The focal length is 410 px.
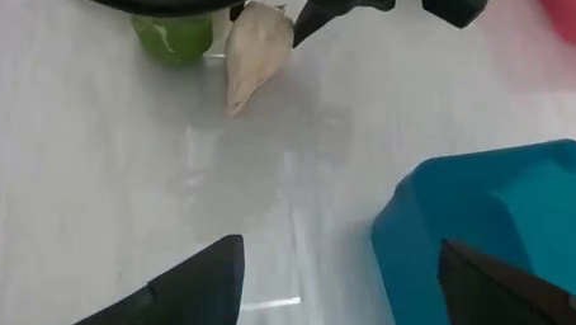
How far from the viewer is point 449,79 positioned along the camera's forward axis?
1.035 feet

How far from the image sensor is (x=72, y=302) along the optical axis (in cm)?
20.2

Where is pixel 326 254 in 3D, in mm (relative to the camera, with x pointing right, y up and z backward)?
(23, -54, -238)

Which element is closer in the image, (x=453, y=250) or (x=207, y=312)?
(x=207, y=312)

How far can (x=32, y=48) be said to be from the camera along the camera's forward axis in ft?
0.830

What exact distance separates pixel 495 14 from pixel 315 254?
277mm

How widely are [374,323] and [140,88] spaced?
19.7cm

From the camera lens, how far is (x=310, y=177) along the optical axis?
0.256 metres

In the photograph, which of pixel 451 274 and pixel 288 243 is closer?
pixel 451 274

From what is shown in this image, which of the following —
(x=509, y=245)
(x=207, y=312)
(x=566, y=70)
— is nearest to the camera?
(x=207, y=312)

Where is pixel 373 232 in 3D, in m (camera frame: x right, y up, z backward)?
(0.051, -0.042, -0.241)

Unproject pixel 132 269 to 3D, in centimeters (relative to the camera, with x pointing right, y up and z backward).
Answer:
(-8.0, -5.6, -21.4)

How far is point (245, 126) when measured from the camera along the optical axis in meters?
0.261

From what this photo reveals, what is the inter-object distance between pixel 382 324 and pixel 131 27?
24.2 centimetres

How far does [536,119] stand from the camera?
31.9 cm

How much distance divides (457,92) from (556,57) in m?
0.121

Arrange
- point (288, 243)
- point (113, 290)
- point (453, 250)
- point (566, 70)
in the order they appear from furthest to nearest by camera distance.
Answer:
1. point (566, 70)
2. point (288, 243)
3. point (113, 290)
4. point (453, 250)

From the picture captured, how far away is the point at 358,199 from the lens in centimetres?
25.7

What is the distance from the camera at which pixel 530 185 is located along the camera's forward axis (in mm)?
254

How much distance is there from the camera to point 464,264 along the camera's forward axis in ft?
0.293

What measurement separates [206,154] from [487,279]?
192 mm

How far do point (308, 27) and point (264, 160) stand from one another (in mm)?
85

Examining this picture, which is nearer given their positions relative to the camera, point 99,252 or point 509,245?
point 99,252
